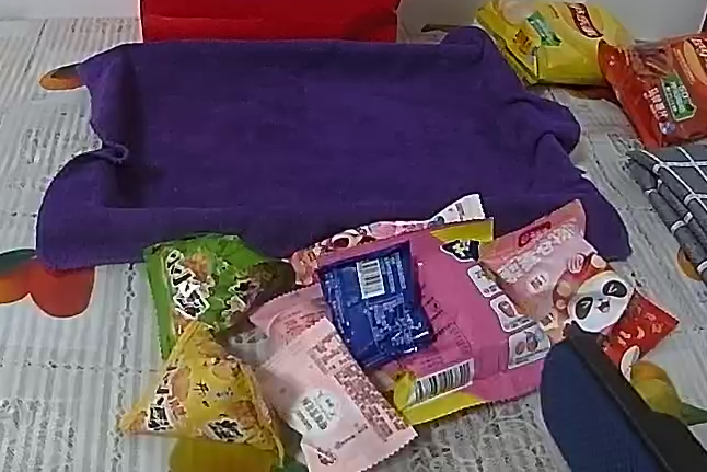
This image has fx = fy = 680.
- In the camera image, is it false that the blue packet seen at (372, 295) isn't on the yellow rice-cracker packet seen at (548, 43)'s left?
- Yes
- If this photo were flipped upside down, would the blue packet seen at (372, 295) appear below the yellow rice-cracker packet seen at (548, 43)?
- No
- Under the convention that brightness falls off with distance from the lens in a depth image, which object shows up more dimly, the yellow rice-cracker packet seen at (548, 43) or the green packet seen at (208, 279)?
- The yellow rice-cracker packet
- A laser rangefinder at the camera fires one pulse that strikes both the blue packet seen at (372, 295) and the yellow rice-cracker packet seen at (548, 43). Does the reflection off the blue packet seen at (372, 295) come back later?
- No
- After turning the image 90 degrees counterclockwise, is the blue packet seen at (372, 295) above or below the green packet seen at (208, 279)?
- Above
